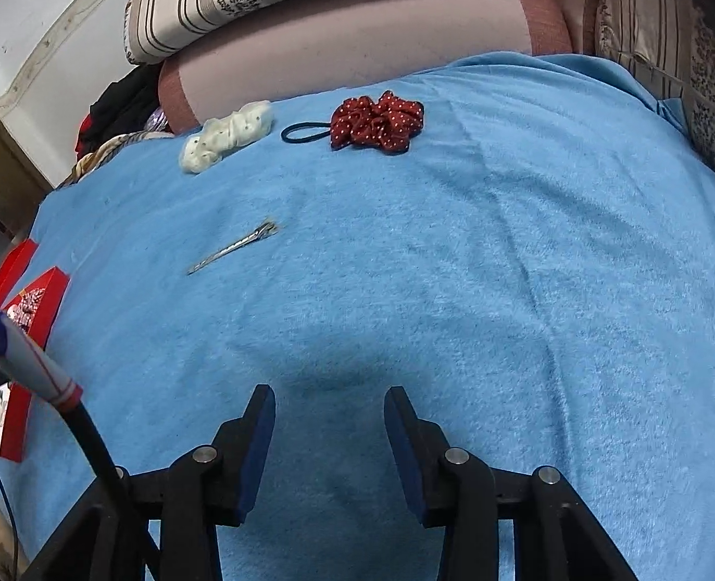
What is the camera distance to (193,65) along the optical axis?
0.423 metres

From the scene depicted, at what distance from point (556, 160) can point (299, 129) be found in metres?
0.267

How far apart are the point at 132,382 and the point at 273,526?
5.87 inches

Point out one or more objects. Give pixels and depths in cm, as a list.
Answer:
- pinkish cushion (343, 49): 40.5 cm
- red polka-dot scrunchie (378, 119): 26.0 cm
- cream scrunchie (226, 135): 32.5 cm
- slim metal hair clip (235, 247): 23.5 cm

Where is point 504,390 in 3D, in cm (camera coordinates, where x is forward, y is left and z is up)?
(13.0, -6.8, -4.4)

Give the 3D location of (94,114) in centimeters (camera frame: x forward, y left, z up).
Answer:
(54.8, 70.0, 50.6)

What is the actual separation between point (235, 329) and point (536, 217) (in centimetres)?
20.6

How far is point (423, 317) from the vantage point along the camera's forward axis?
0.537 feet

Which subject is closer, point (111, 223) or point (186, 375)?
point (186, 375)

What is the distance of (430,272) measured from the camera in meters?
0.179

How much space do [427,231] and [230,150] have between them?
0.274 m

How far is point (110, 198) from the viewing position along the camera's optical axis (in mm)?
401

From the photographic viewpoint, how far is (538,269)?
16.0 cm

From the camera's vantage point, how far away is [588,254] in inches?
6.08

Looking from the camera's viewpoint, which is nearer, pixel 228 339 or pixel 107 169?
pixel 228 339

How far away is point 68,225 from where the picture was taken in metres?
0.412

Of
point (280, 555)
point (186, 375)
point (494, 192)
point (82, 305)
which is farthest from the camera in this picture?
point (82, 305)

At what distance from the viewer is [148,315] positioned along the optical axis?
0.217 metres
